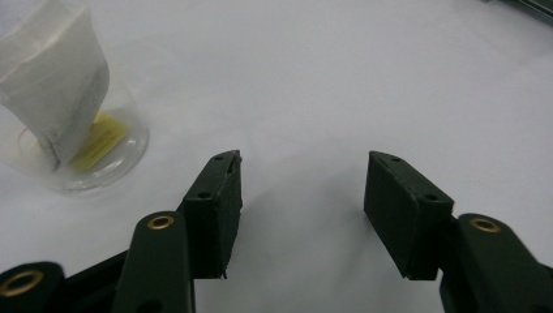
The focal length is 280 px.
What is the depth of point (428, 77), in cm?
15.5
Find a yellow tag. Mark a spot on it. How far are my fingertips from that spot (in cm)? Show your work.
Where the fingertips would meet: at (300, 175), depth ≈ 11.4 cm
Yellow tag: at (108, 129), depth ≈ 13.7 cm
Forward = object depth − fingertip depth = 13.7 − 11.4 = 2.3 cm
Right of the fingertips ≈ -9.1 cm
Down from the fingertips ≈ -2.1 cm
Distance = √(forward² + right² + down²) = √(2.3² + (-9.1)² + (-2.1)²) = 9.6 cm
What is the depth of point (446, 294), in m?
0.07
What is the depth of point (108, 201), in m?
0.12
